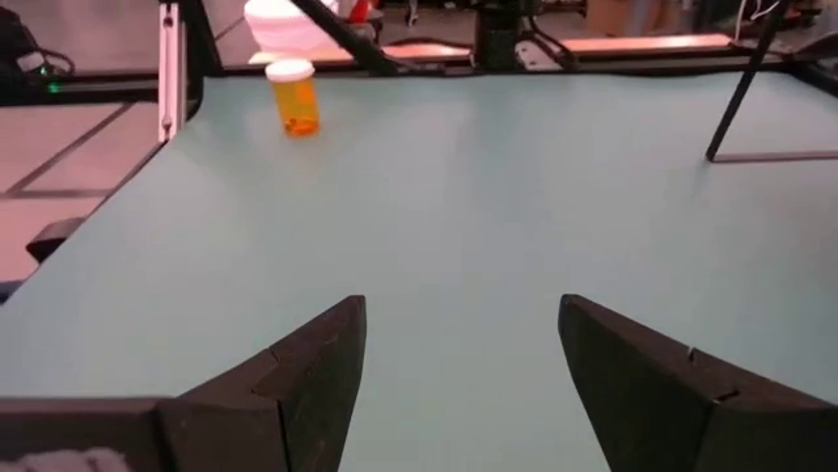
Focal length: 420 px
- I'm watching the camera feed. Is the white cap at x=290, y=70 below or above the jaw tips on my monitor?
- Above
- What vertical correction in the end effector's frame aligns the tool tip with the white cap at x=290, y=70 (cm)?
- Up 6.5 centimeters
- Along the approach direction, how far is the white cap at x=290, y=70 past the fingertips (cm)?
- 34.1 centimeters
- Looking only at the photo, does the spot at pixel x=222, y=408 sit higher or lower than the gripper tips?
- Lower
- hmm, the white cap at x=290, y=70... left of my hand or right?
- Left
